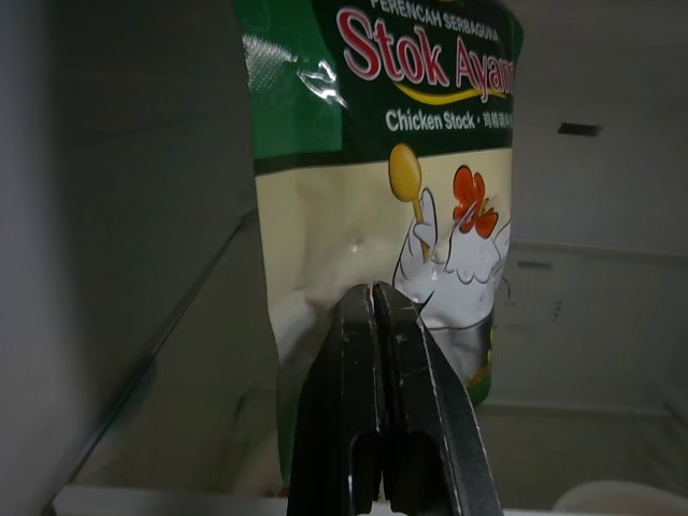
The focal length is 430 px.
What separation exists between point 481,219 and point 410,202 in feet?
0.117

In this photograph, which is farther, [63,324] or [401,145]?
[63,324]

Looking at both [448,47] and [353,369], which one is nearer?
[353,369]

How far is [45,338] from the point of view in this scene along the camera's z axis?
0.528ft

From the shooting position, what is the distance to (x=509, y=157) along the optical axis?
156mm

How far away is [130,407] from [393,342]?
0.198 metres

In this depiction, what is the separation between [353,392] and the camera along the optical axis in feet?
0.230

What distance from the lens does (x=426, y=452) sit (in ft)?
0.213

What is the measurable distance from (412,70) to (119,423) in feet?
0.692

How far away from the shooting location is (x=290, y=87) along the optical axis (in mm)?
94

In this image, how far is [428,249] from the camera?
12.9cm

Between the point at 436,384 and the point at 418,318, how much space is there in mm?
17

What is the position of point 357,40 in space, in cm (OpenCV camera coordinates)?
(0.3, -5.1, 9.9)

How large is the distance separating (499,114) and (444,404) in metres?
0.111

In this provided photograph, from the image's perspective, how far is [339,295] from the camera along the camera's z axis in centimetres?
11.0

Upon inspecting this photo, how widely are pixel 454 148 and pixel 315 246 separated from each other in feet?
0.182

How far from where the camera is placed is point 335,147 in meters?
0.102

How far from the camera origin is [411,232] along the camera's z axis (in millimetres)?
123

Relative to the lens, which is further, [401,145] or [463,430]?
[401,145]

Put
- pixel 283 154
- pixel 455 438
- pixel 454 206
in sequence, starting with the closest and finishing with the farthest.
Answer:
pixel 455 438, pixel 283 154, pixel 454 206

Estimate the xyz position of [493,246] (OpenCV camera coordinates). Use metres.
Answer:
(0.052, -0.004, 0.150)

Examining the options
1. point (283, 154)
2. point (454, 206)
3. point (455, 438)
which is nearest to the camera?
point (455, 438)

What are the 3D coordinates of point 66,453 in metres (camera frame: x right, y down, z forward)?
(-0.116, 0.080, 0.176)
